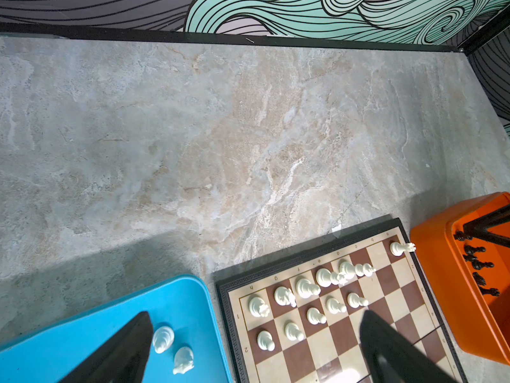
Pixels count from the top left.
Which half of the photo could you skip when looking for the part of the blue tray at column 43, row 355, left or right?
=> right
If you push the orange tray at column 489, row 330 toward the centre of the photo, on which side of it are you, left or right?
=> right
